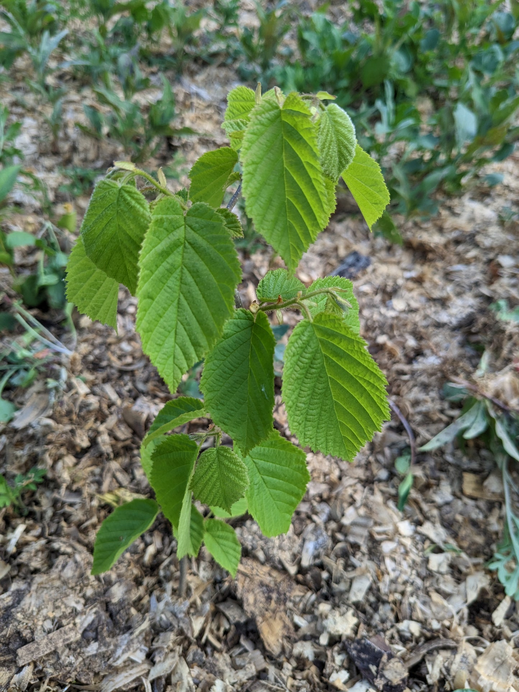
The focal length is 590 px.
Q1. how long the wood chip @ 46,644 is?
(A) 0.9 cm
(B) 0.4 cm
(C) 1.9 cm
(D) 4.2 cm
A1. (D)

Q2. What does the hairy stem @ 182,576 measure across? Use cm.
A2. 0.5 cm

